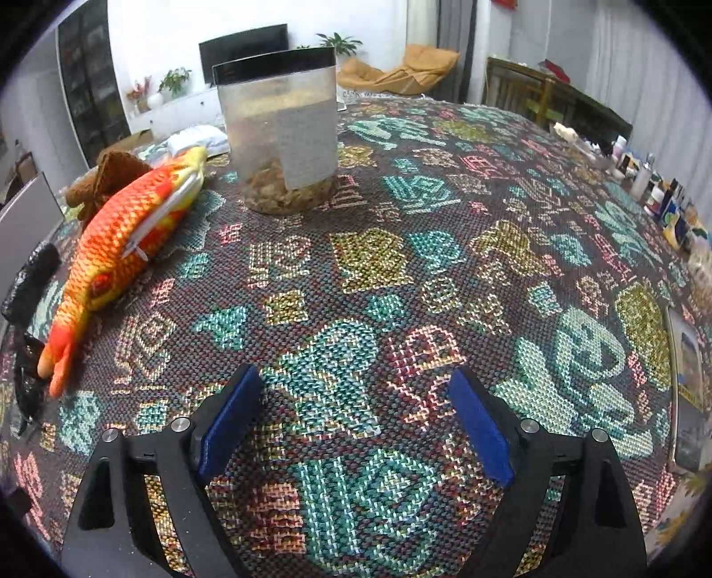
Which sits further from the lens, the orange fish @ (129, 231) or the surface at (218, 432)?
the orange fish @ (129, 231)
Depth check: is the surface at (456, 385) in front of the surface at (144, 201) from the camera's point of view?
yes
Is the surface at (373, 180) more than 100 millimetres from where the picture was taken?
yes
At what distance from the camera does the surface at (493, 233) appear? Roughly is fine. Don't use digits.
one hundred seventy-six millimetres
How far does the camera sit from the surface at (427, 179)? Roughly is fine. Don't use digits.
two hundred twenty-three millimetres
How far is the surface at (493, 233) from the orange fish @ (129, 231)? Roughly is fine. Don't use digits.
two hundred forty-seven millimetres
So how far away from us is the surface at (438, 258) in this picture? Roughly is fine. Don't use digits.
one hundred sixty millimetres
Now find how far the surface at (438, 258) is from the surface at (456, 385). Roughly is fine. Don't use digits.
eighty-four millimetres
